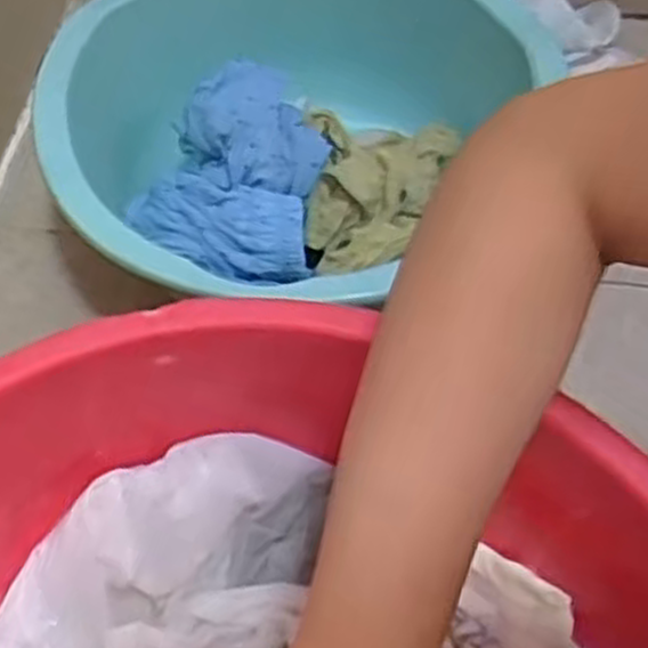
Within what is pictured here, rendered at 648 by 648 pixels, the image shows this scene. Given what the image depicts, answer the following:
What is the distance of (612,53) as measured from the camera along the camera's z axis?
0.818m

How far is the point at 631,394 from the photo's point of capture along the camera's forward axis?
687mm

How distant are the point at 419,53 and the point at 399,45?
0.72 inches

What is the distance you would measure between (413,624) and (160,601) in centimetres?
27.9

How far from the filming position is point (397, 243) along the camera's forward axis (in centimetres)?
60.5

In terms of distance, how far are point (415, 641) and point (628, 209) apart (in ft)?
0.536

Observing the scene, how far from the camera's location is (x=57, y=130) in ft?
1.950

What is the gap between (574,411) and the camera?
46.1cm

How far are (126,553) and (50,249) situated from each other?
30.0 centimetres

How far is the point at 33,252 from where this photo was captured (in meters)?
0.744

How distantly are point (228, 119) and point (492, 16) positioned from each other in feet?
0.715

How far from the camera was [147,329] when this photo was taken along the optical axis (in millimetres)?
485

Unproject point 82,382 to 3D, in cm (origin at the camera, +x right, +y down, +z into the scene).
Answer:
(-13.4, 3.2, 49.7)

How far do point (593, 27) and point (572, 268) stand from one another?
1.967 feet

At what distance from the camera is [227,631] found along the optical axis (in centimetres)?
55.7

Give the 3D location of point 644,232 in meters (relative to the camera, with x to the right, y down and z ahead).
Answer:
(0.108, -0.033, 0.316)

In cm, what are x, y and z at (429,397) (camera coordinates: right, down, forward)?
(3.7, 2.5, 34.2)

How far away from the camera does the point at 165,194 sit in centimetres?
64.5
